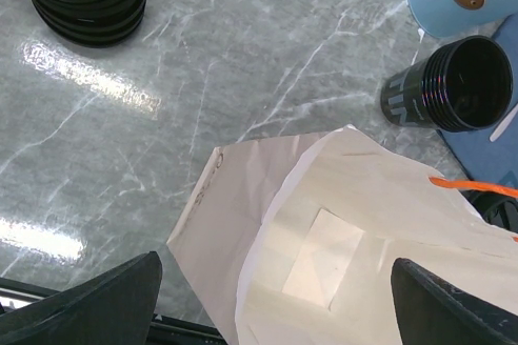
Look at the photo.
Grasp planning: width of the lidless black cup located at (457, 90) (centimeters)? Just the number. 7.9
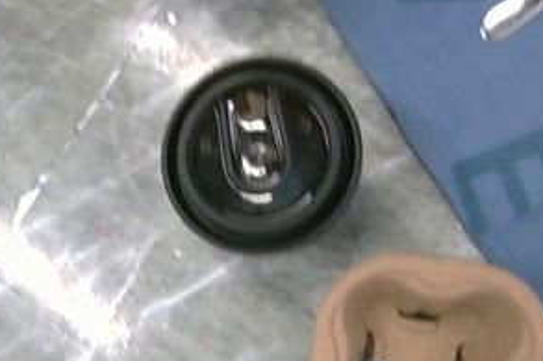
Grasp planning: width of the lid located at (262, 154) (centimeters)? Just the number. 8.7
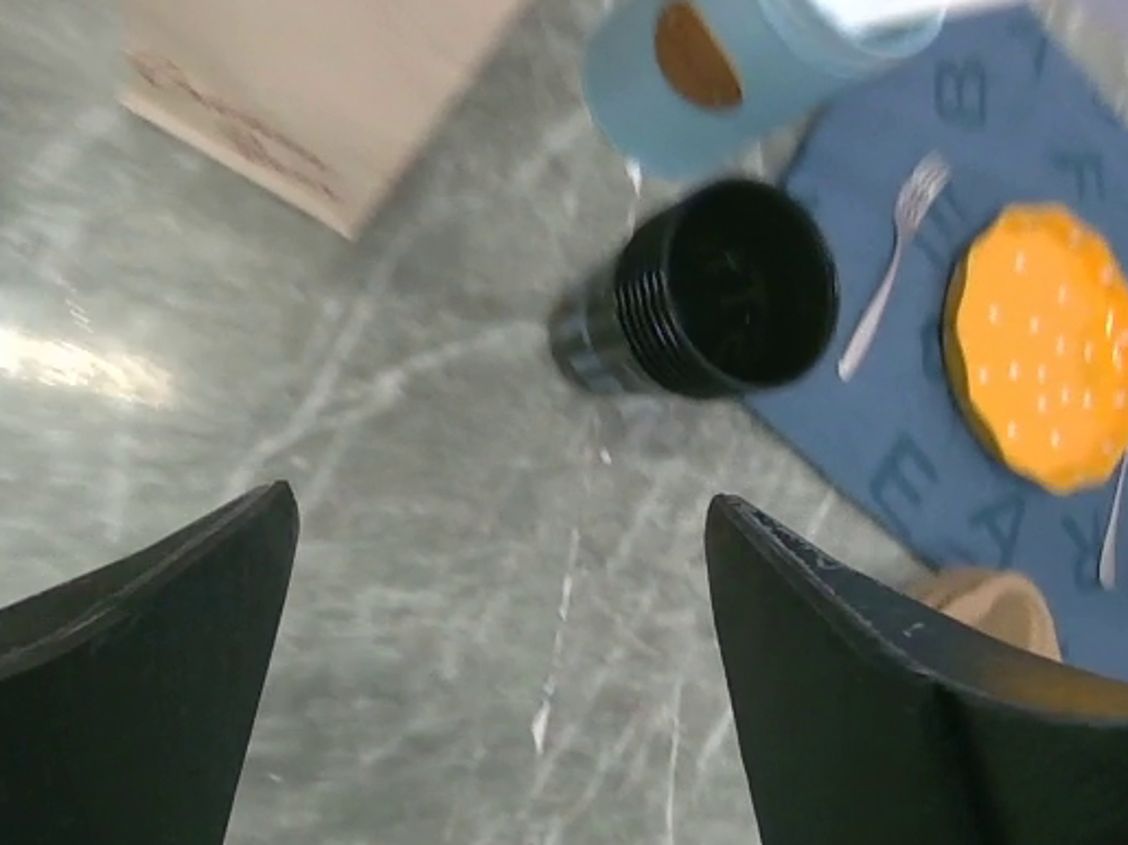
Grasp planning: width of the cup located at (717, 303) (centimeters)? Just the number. 7.8
